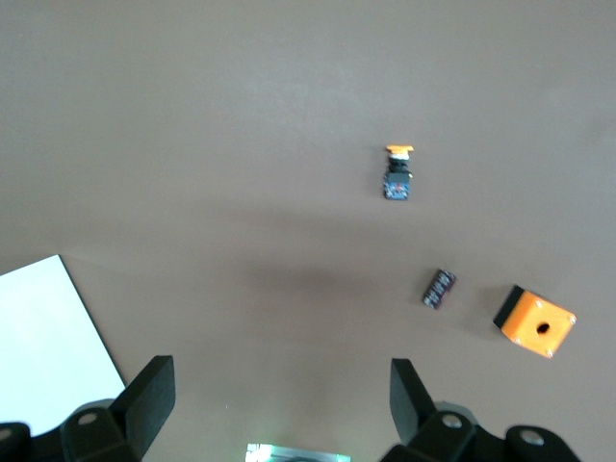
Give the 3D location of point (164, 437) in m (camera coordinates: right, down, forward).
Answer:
(-0.277, 0.388, 0.698)

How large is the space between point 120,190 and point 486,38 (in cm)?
60.1

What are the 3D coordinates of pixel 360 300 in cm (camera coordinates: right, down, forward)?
(8.4, 11.5, 62.8)

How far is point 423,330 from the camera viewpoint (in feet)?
2.091

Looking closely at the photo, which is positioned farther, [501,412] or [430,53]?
[501,412]

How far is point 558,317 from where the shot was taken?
56.7cm

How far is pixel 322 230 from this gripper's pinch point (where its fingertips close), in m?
0.444

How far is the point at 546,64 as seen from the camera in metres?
0.540

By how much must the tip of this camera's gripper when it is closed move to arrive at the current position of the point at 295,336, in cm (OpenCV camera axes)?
(-1.4, 12.0, 48.1)

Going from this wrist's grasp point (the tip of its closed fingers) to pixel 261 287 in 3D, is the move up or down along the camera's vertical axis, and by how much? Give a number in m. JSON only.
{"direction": "down", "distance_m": 0.032}

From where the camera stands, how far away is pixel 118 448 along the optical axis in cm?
8.9

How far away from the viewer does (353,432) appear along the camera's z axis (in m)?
0.686

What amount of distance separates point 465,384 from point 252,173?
1.710ft

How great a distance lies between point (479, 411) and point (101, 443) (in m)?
0.726

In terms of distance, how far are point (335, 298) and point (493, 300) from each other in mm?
265

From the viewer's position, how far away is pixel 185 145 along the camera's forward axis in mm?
577

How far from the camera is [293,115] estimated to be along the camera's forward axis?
56.4cm

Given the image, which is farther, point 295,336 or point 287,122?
point 295,336

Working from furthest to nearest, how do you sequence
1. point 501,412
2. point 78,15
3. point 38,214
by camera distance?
point 501,412 > point 38,214 > point 78,15

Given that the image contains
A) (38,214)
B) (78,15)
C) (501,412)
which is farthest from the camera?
(501,412)

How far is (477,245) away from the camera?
0.603 m

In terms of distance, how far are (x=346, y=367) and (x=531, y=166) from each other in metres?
0.448

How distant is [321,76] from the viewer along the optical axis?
1.805 ft

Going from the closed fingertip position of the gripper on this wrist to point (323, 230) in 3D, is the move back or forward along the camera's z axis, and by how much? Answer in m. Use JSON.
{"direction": "forward", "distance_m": 0.439}

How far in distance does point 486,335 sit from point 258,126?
51.5 cm

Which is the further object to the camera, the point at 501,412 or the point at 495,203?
the point at 501,412

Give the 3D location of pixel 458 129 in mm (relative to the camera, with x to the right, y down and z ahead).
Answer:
(225, -157, 563)
